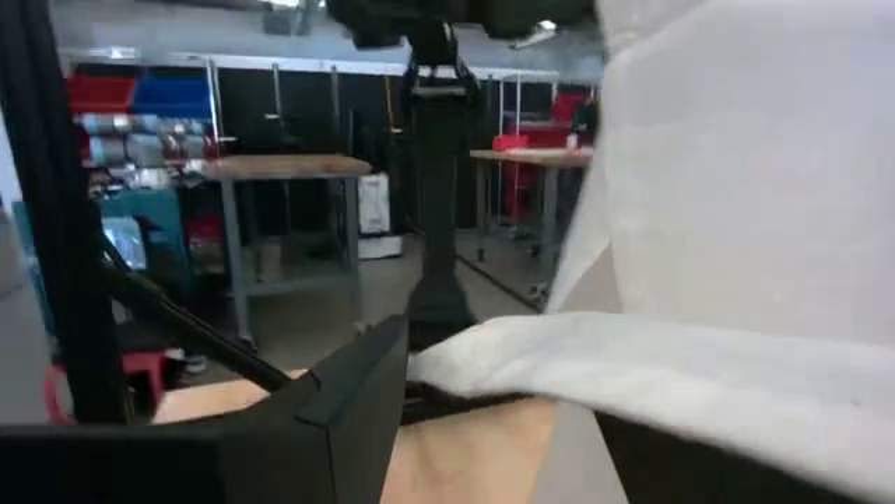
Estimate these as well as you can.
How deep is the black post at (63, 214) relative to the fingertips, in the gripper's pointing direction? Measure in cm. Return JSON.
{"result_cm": 27}
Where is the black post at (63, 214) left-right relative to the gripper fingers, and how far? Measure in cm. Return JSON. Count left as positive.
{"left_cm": 34}
